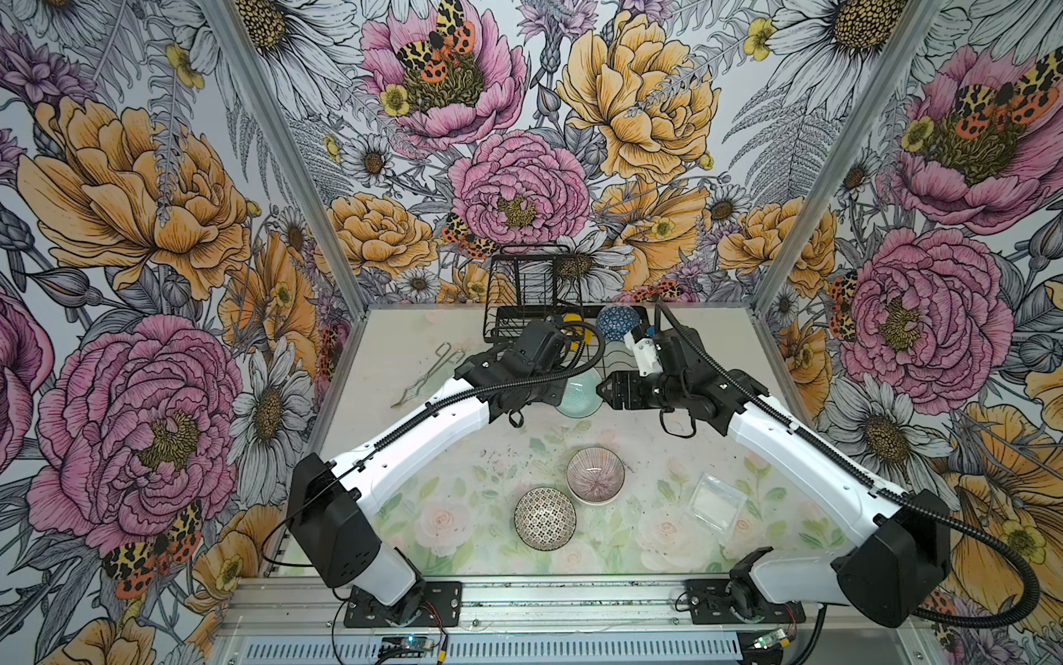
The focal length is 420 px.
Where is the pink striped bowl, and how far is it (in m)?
(597, 475), 0.877 m
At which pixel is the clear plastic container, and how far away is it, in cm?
(715, 505), 87.4 cm
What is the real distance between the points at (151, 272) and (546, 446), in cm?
74.9
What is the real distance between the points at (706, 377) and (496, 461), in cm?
51.3
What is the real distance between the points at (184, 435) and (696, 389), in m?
0.786
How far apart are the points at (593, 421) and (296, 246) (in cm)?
79.9
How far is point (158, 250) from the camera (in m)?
0.621
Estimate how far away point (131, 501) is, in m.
0.578
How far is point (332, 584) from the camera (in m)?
0.444
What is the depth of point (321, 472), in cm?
43.2
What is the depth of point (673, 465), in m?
0.931
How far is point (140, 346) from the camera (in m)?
0.592
